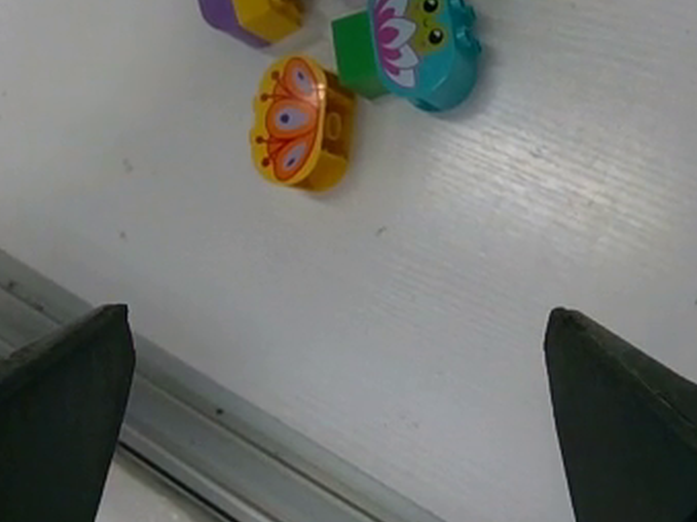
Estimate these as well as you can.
[request] Tell me which of point (x=202, y=407) and point (x=496, y=299) is more distant from the lens.
a. point (x=496, y=299)
b. point (x=202, y=407)
[reply] b
[request] What's the depth to point (x=11, y=368)?
a. 7.7 cm
b. 11.1 cm
[reply] b
[request] Let me know the depth of point (x=441, y=508).
a. 12.8 cm
b. 63.0 cm
c. 37.0 cm
d. 21.8 cm
[reply] c
[request] Does the camera see point (x=72, y=266) at a greater distance than point (x=687, y=155)?
a. Yes
b. No
[reply] a
[request] What depth would a depth sensor at the camera report for point (x=529, y=31)?
a. 25.3 cm
b. 36.1 cm
c. 12.5 cm
d. 17.8 cm
[reply] b
